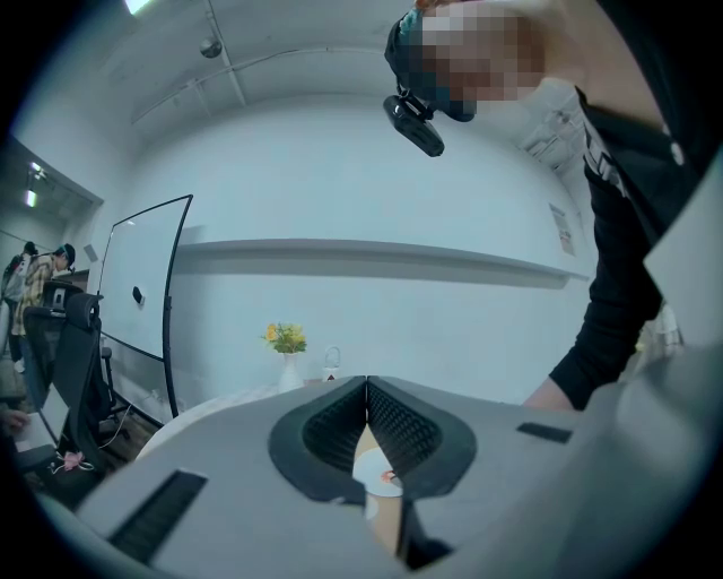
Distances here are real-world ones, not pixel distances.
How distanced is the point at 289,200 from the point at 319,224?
0.790 feet

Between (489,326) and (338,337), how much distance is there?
97.5 centimetres

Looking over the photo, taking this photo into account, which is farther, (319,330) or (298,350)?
(319,330)

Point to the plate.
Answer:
(379,466)

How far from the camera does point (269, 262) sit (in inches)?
36.68

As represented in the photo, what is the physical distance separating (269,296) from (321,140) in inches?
42.81

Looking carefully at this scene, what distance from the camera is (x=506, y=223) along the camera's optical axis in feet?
3.079

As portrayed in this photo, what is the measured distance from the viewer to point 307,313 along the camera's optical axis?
907 mm

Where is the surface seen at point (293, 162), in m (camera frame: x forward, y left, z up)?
(0.882, 0.442, 0.806)

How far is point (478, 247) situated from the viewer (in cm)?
88.1

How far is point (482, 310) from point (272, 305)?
1297 mm

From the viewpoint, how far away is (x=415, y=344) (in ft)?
3.022

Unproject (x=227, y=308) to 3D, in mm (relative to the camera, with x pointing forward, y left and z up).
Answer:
(878, 828, -111)

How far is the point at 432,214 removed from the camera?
2.912 feet

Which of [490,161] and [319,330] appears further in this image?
[490,161]

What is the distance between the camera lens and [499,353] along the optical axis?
953 millimetres

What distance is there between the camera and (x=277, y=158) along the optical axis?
880 millimetres
